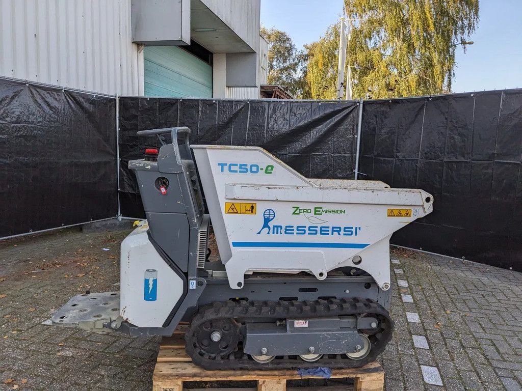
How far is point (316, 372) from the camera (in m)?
2.607
